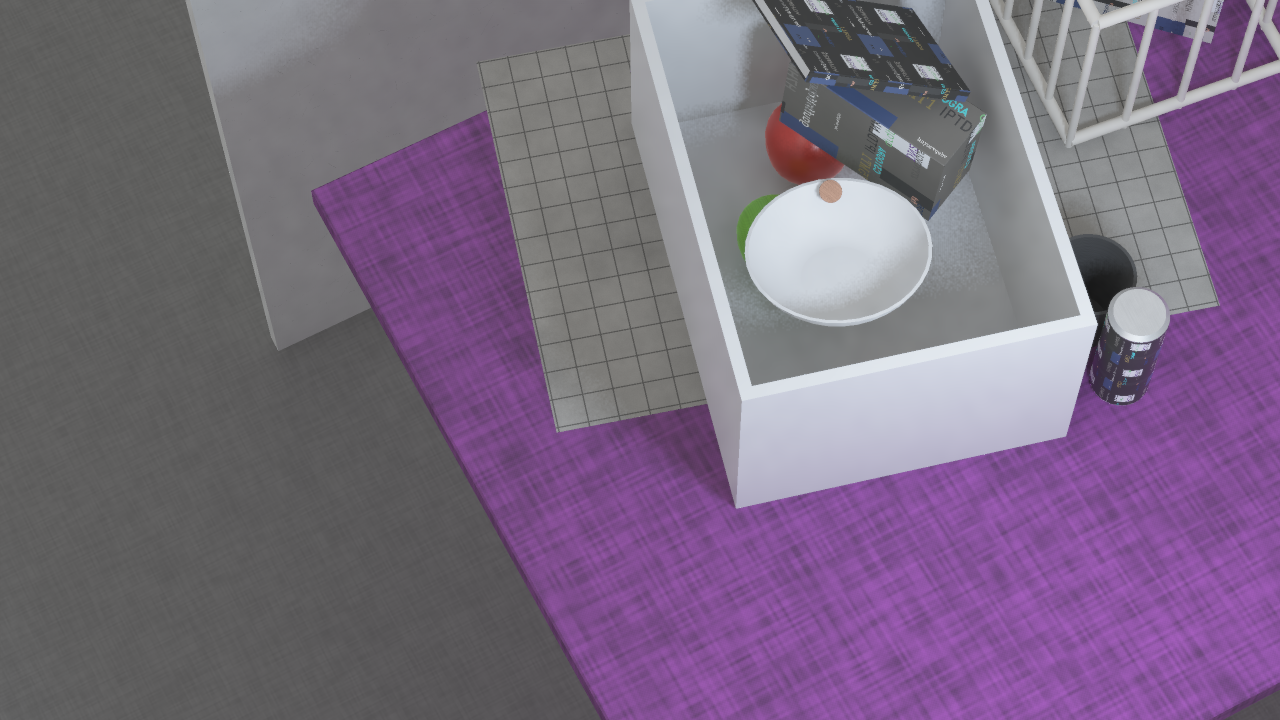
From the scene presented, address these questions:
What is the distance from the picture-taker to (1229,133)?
9.379 feet

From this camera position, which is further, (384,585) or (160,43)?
(160,43)

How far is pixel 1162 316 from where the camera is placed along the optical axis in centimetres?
262.6

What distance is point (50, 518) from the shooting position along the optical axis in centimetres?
354.0

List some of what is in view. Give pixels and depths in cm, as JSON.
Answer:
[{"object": "can", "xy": [1129, 345], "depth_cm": 262.8}, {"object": "coin", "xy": [830, 191], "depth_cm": 266.8}]

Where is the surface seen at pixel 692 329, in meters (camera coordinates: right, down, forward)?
(0.046, -0.027, 2.734)

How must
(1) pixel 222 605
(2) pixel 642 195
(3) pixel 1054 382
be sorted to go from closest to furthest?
(3) pixel 1054 382, (2) pixel 642 195, (1) pixel 222 605

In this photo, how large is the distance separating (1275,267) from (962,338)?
296 mm

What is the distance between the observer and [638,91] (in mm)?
2757

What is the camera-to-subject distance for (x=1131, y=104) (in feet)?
9.26

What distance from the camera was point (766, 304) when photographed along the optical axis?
278.0 centimetres

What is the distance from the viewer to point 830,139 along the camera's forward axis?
2.73 meters

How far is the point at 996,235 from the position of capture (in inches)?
109.38

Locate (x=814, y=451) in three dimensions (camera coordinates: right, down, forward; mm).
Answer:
(148, 78, 2624)

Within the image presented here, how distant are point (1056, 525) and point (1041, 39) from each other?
49.6 cm

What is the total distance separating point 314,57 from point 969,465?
85.5 cm

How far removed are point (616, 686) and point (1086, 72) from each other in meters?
0.68

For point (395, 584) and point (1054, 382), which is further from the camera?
point (395, 584)
